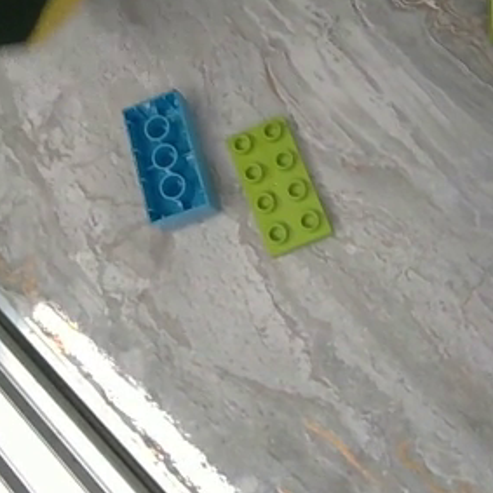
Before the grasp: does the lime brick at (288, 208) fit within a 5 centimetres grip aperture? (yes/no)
yes
